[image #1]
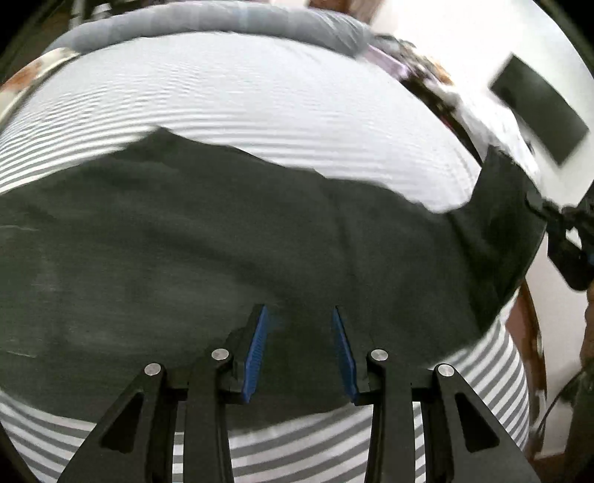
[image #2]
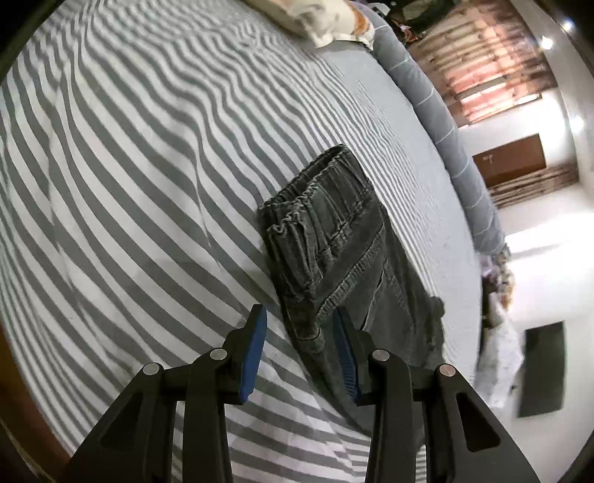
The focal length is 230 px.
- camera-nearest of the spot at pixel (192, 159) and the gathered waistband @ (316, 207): spot at pixel (192, 159)
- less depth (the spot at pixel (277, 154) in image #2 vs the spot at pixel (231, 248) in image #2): spot at pixel (231, 248) in image #2
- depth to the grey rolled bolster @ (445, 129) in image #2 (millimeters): 698
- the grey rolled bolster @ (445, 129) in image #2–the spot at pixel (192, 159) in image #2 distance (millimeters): 985
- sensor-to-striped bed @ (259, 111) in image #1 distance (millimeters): 256
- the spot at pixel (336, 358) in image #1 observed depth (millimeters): 143
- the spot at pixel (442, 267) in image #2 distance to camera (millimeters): 420
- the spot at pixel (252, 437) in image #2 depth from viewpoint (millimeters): 101
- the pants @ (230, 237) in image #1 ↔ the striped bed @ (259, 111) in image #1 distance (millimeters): 198
